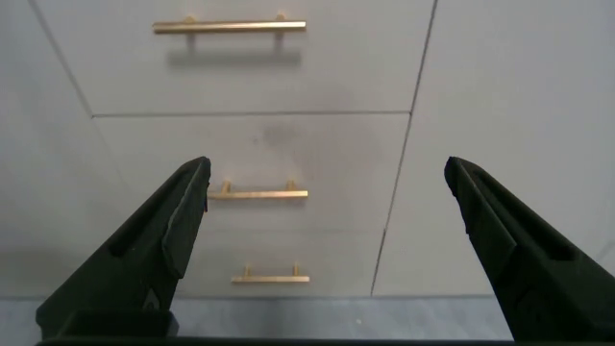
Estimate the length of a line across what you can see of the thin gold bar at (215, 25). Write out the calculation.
True size ≈ 14.0 cm
Edge pixels: (153, 26), (306, 24)
Size in pixels = √((306 - 153)² + (26 - 24)²) = 153 px
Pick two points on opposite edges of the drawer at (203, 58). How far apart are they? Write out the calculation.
True size ≈ 38.1 cm
Edge pixels: (63, 58), (420, 58)
Size in pixels = 420 - 63 = 357 px
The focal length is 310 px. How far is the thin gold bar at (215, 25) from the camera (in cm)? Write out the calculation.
Depth = focal length · true size / size in pixels = 310 · 14.0 / 153 = 28.4 cm
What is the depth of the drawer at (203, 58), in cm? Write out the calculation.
Depth = focal length · true size / size in pixels = 310 · 38.1 / 357 = 33.1 cm
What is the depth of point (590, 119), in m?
0.40
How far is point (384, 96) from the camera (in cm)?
37.1
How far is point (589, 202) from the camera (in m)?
0.51
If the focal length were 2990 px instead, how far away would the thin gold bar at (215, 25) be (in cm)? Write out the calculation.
Depth = focal length · true size / size in pixels = 2990 · 14.0 / 153 = 273.6 cm
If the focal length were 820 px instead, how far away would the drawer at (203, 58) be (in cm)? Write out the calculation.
Depth = focal length · true size / size in pixels = 820 · 38.1 / 357 = 87.5 cm
